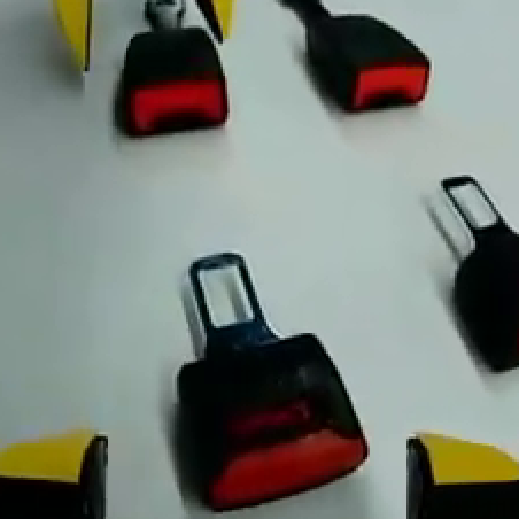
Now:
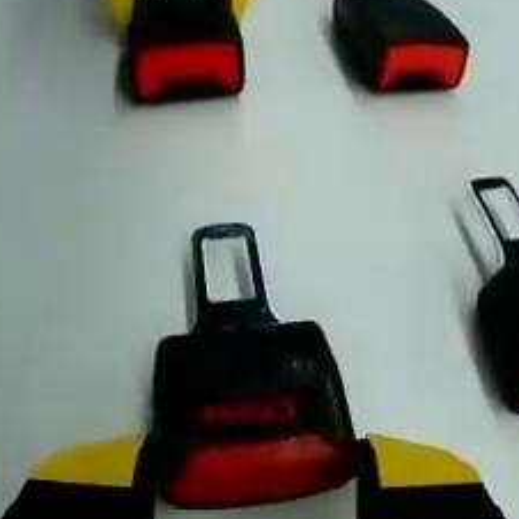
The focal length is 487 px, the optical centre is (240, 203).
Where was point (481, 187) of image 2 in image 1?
[450, 185]
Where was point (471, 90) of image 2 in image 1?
[435, 102]
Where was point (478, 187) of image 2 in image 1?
[448, 185]
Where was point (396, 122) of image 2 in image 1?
[369, 137]
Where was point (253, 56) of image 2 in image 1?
[233, 87]
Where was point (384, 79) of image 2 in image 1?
[357, 100]
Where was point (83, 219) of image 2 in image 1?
[100, 242]
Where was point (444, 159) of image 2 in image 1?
[414, 166]
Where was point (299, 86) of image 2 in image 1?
[281, 111]
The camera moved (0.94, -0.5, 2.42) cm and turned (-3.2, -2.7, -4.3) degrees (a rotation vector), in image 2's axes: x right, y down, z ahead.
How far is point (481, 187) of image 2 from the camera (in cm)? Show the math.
Same point in image 1: (450, 185)
Lens distortion: too large to triangulate
Depth by eye ≈ 18.4 cm
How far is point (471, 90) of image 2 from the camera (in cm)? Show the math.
Same point in image 1: (435, 102)
Lens distortion: too large to triangulate
Depth by eye ≈ 23.5 cm
